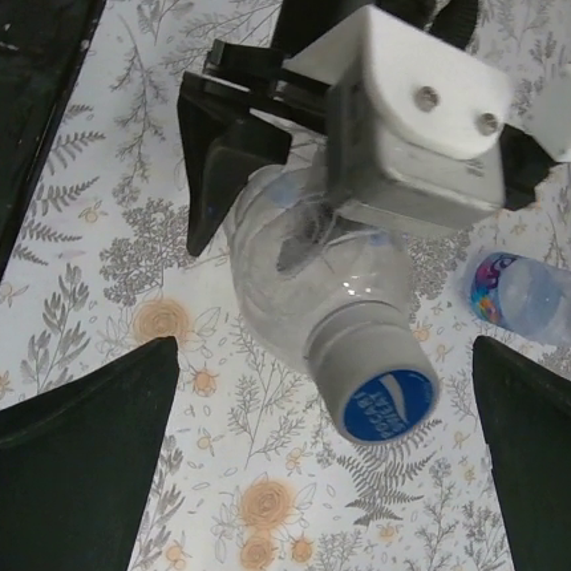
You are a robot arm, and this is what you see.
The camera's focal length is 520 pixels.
Input: fingertips—the blue label @ [391, 403] distance? No need to be exact. Reply in plain English.
Output: Straight-line range from the fingertips to the blue label @ [391, 403]: 3 centimetres.
Input: Is the separation between the bottle @ [550, 306] and the tool tip below 20 centimetres?
Output: no
Input: Does the end effector need a leftward or rightward shift to align with the cap @ [373, 375]? Use a full sentence.
Output: In the photo, the cap @ [373, 375] is found to the right of the gripper.
